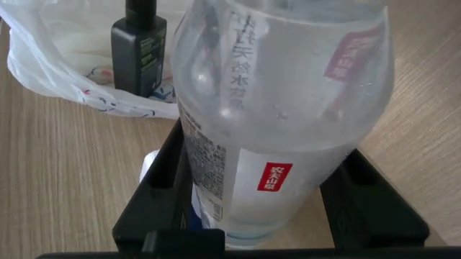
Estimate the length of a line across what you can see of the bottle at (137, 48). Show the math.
Actual span: about 6.3 cm
Edges: (112, 48), (164, 48)
Span in pixels = 164 - 112 = 52 px
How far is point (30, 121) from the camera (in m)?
0.26
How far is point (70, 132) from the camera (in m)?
0.27
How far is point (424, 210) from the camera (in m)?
0.34
